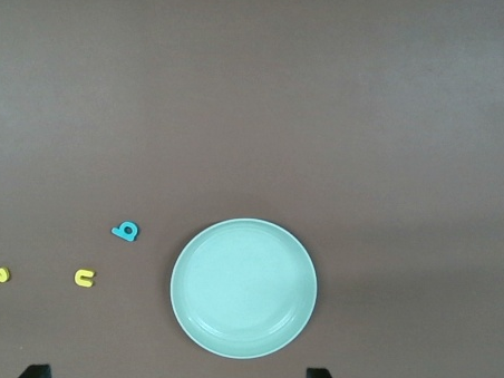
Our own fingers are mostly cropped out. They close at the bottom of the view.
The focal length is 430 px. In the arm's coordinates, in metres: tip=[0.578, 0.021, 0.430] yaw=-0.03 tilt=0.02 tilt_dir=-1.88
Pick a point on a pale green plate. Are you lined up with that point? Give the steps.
Pale green plate: pixel (243, 288)
Spot straight below the gripper: (202, 220)
Error right in the picture ≈ 0.057 m
Error up in the picture ≈ -0.097 m
Picture right, in the arm's axes = (cos(yaw), sin(yaw)) = (cos(-0.03), sin(-0.03)) = (1.000, -0.030)
Picture up, in the arm's axes = (-sin(yaw), cos(yaw)) = (0.030, 1.000)
Move = error right * picture right + error up * picture up = 0.057 * (1.000, -0.030) + (-0.097) * (0.030, 1.000) = (0.054, -0.099) m
New position = tip + move = (0.578, 0.021) + (0.054, -0.099) = (0.632, -0.078) m
Length of the move = sqrt(0.054^2 + (-0.099)^2) = 0.113 m
Lined up (within 0.02 m)? 0.113 >= 0.02, so no
